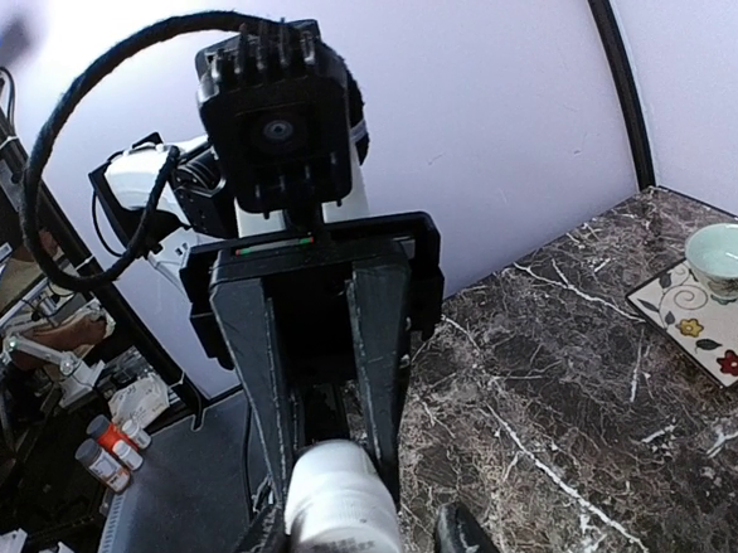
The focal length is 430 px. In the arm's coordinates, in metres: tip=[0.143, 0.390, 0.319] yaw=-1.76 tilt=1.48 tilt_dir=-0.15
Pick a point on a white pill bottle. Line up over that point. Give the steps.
White pill bottle: pixel (341, 523)
Going straight down, the gripper lands at: (364, 522)
Error right in the image ≈ 0.002 m
Error up in the image ≈ -0.008 m
Image right, in the arm's axes = (cos(yaw), sin(yaw)) = (cos(-1.76), sin(-1.76)) = (-0.188, -0.982)
Image up, in the arm's axes = (-sin(yaw), cos(yaw)) = (0.982, -0.188)
Move = error right × image right + error up × image up = 0.002 × (-0.188, -0.982) + (-0.008) × (0.982, -0.188) = (-0.008, 0.000) m
Goal = tip + move = (0.143, 0.390) + (-0.008, 0.000) = (0.135, 0.390) m
Length of the move = √((-0.008)² + 0.000²) = 0.008 m
Lined up already (within 0.02 m)? 0.008 < 0.02, so yes
